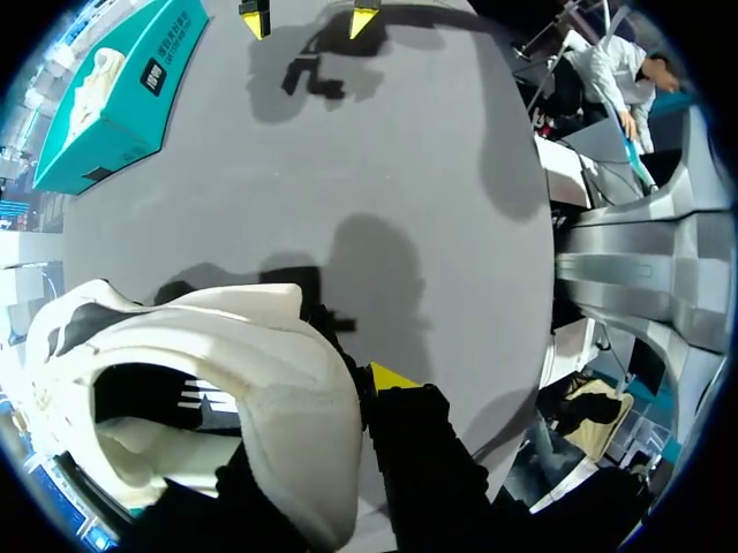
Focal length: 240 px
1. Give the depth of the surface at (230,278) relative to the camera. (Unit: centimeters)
26.7 centimeters.
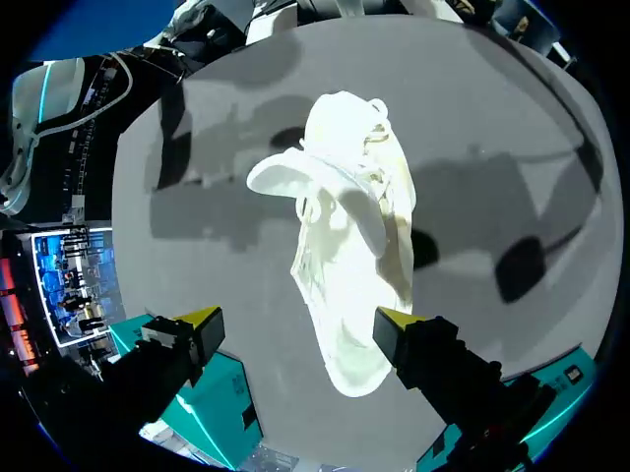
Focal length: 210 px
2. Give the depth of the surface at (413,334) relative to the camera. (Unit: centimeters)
6.4 centimeters.
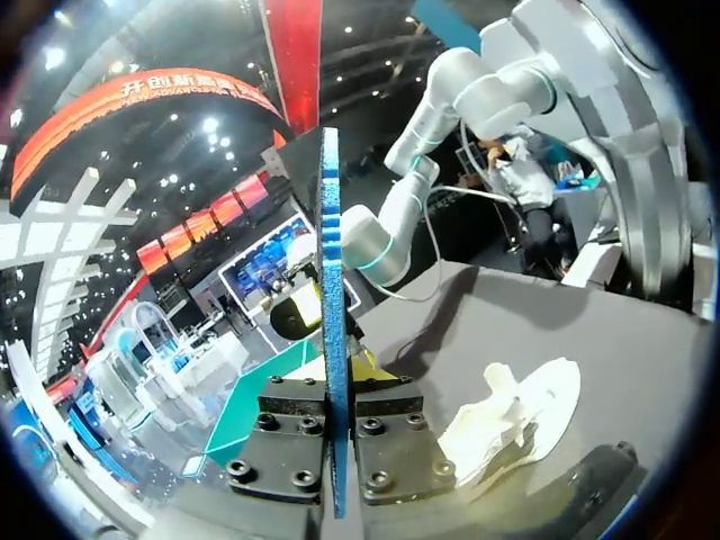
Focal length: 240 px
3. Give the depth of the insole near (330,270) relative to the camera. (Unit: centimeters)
8.2 centimeters.
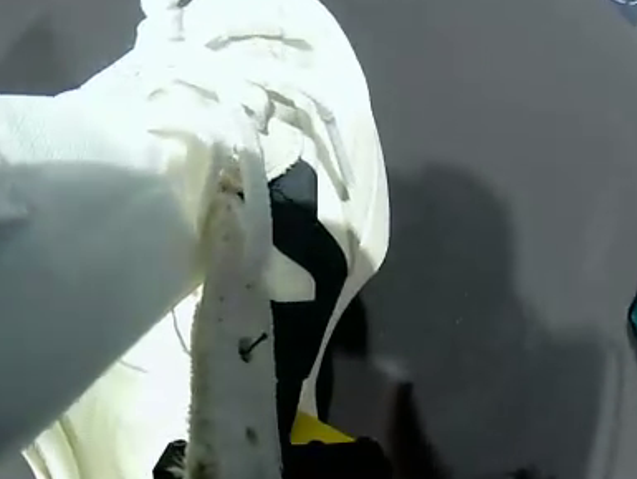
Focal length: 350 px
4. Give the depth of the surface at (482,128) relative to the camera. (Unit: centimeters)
23.3 centimeters.
